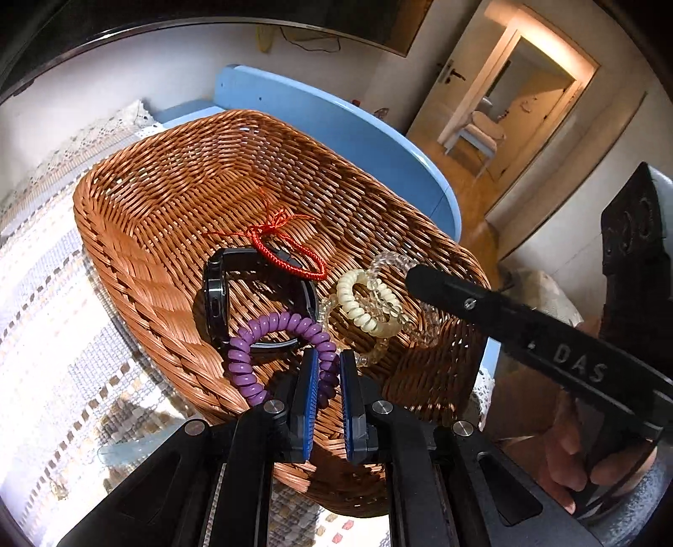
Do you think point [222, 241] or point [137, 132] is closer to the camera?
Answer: Point [222, 241], I think.
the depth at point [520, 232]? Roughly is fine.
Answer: Around 153 centimeters.
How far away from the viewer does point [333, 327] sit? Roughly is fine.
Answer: Roughly 18 centimeters.
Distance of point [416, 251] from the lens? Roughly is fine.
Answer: About 20 centimeters from the camera.
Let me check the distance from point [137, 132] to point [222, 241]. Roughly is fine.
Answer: It comes to 27 centimeters.
